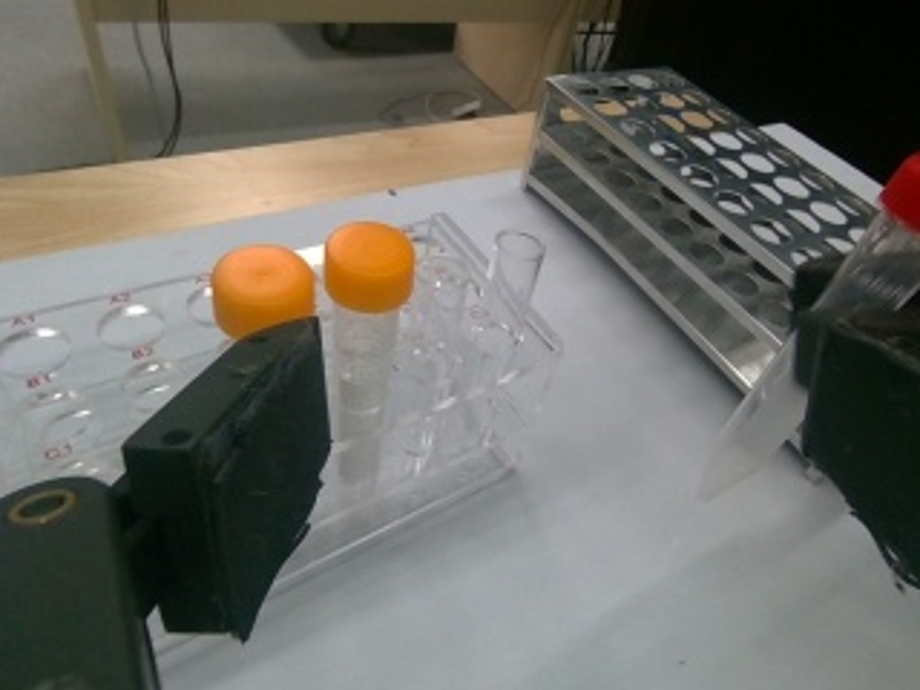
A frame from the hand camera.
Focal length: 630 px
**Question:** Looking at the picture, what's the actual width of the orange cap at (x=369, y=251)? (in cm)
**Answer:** I'd put it at 1.9 cm.

